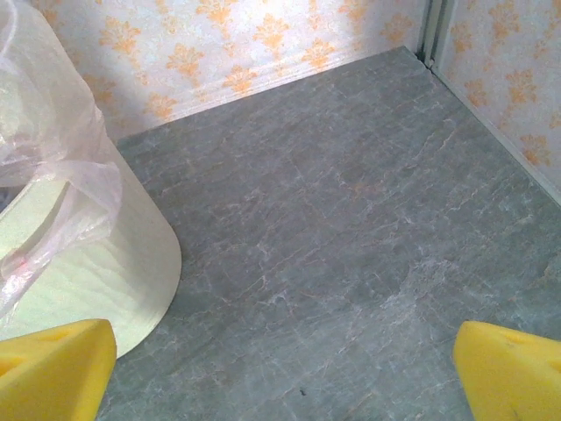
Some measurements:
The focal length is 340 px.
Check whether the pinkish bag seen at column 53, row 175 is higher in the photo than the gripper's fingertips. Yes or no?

Yes.

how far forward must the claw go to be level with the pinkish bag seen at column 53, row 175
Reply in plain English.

The pinkish bag seen at column 53, row 175 lies ahead of the gripper tips, along the gripper axis, by 13.7 cm.

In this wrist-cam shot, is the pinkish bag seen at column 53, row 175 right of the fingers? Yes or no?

no

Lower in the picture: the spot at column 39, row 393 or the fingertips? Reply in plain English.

The spot at column 39, row 393 is lower in the picture.

